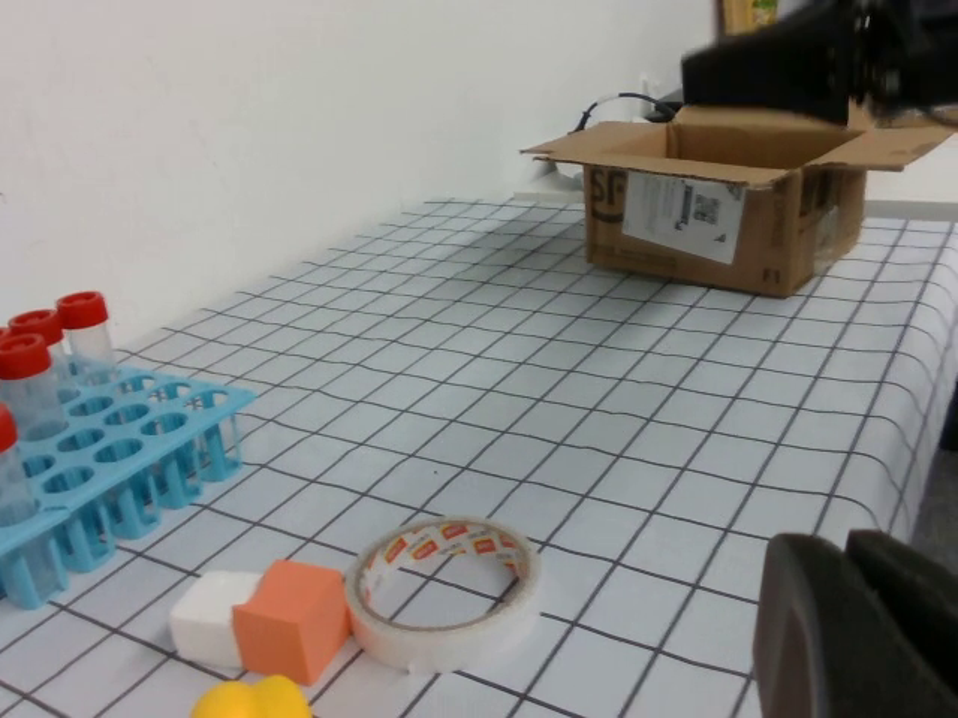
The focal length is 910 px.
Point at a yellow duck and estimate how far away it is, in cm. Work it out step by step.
Position in the image: (274, 696)
Endpoints: (202, 697), (303, 697)
Apparent size = 303 - 202 = 101 px
Physical size ≈ 3.7 cm
Depth = focal length * physical size / apparent size = 910 * 3.7 / 101 = 33.3 cm
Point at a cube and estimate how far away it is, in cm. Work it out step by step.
Position in the image: (201, 617)
Endpoints: (201, 661), (221, 572)
Apparent size = sqrt((221 - 201)^2 + (661 - 572)^2) = 91 px
Physical size ≈ 3.9 cm
Depth = focal length * physical size / apparent size = 910 * 3.9 / 91 = 39.0 cm
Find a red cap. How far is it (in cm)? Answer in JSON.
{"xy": [81, 310], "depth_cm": 57.0}
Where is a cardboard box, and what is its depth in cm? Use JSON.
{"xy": [723, 198], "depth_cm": 73.9}
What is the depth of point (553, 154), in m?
0.845
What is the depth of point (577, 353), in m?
0.687
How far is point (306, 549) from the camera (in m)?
0.482
